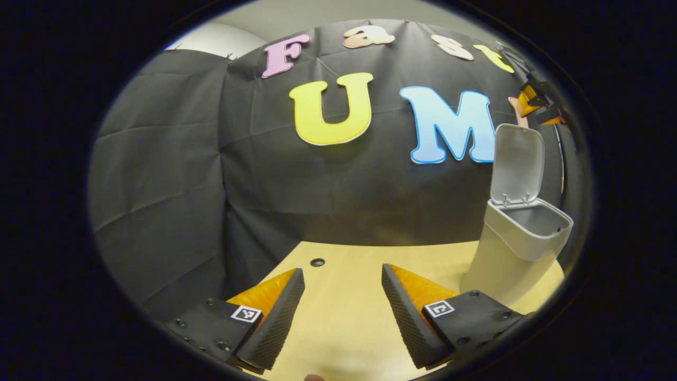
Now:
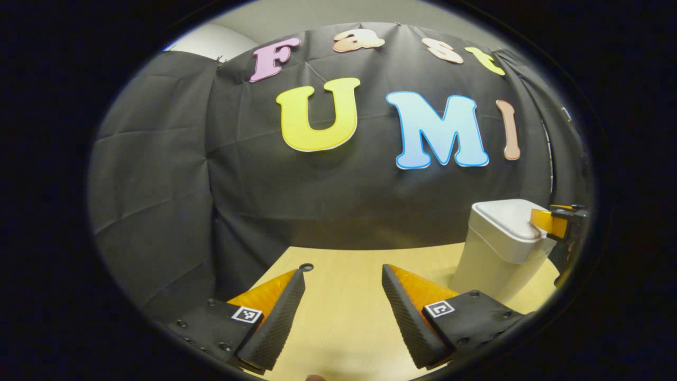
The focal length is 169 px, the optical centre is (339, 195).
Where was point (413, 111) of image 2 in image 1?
[427, 106]
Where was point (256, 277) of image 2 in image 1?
[266, 272]
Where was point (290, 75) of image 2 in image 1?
[302, 71]
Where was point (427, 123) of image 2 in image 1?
[441, 117]
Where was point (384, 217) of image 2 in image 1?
[398, 213]
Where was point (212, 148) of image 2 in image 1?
[225, 143]
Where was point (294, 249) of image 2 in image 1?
[306, 244]
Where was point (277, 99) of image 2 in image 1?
[290, 94]
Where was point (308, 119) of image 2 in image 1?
[321, 114]
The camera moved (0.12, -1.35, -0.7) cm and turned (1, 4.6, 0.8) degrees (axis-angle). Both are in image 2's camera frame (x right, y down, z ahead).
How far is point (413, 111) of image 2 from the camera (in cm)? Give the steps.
In image 1: (427, 106)
Lens distortion: too large to triangulate
Estimated depth ≈ 49.8 cm
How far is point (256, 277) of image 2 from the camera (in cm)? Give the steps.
In image 1: (266, 272)
Lens distortion: too large to triangulate
Estimated depth ≈ 80.7 cm
